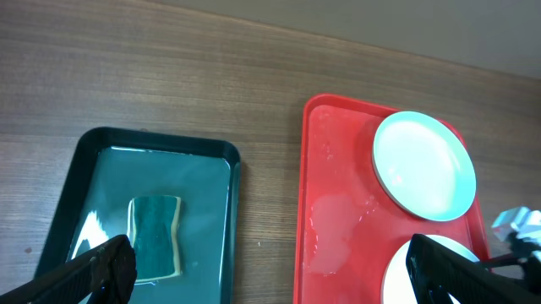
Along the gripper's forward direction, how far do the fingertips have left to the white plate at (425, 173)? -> 31.4cm
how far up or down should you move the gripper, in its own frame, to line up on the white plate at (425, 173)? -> down 15.3cm
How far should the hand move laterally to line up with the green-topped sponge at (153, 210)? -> left 13.2cm
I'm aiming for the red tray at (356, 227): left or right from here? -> right
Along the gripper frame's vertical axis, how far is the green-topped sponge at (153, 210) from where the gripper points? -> down 12.1cm
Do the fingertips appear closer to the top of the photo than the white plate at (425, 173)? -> no
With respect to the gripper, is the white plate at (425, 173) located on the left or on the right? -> right
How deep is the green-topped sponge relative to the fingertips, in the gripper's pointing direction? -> 17.5cm
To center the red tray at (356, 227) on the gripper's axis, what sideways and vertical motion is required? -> right 11.9cm, down 19.0cm
